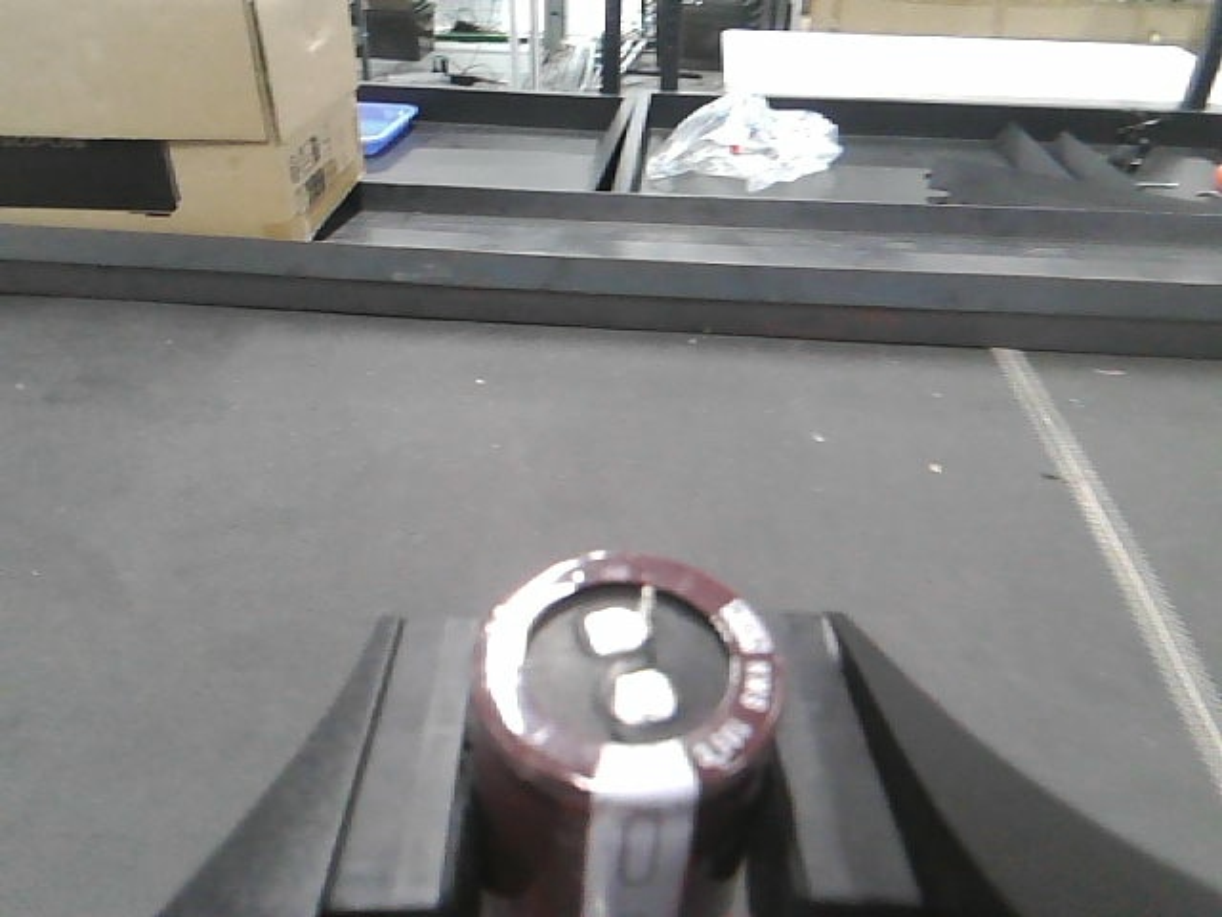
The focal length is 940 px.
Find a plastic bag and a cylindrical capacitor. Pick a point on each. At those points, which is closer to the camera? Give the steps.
Plastic bag: at (736, 138), depth ≈ 134.2 cm
Cylindrical capacitor: at (625, 698), depth ≈ 9.1 cm
Depths: 9.1 < 134.2
Answer: cylindrical capacitor
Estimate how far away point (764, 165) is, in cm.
134.2
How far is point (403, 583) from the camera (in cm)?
62.6
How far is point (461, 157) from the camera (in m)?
1.423
